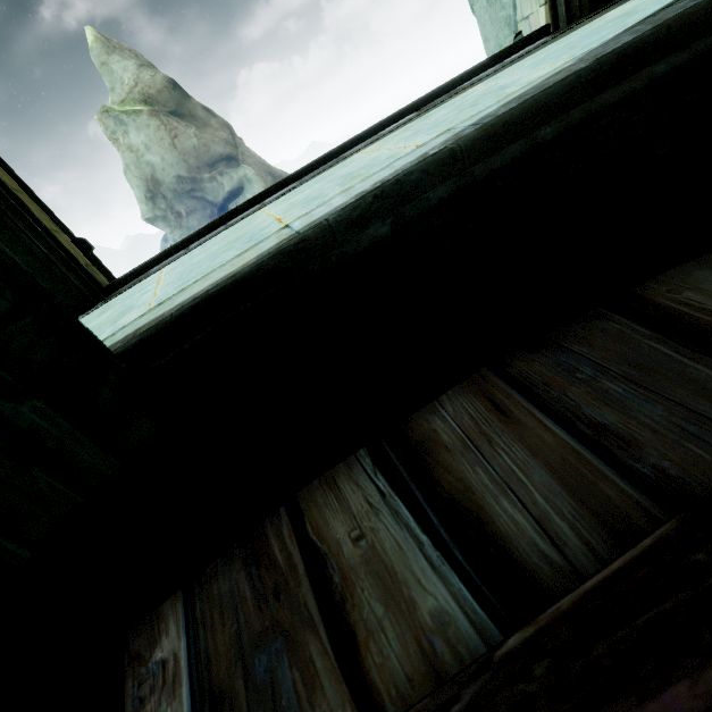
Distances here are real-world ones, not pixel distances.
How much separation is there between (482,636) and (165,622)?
816 millimetres

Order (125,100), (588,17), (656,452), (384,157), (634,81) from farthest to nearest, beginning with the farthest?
(125,100)
(588,17)
(384,157)
(634,81)
(656,452)

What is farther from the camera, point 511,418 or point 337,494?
point 337,494

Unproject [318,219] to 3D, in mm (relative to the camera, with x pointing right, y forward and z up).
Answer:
(-142, 1390, 522)

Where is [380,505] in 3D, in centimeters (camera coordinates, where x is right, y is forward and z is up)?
(6, 92, -38)

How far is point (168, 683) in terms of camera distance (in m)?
0.82

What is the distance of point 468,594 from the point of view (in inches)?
26.9

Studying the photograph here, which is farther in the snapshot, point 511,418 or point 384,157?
point 384,157

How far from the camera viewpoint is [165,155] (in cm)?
3679

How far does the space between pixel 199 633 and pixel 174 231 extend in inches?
1793

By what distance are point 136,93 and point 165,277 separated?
4659 centimetres

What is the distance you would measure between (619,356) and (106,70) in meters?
51.7

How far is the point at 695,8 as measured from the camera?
83 centimetres

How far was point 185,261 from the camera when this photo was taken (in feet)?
8.68

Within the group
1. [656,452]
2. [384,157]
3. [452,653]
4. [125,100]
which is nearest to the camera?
[452,653]

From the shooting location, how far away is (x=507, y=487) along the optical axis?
810 mm

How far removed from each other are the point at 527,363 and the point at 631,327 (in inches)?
11.0

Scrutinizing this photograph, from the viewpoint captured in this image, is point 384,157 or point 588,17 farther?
point 588,17

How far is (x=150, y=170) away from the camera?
37.3 metres

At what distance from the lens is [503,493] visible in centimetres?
80

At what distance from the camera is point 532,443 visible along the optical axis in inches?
34.1

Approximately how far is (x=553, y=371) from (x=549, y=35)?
13.3 ft

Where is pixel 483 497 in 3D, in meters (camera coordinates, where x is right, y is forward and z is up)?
(0.29, 0.82, -0.32)
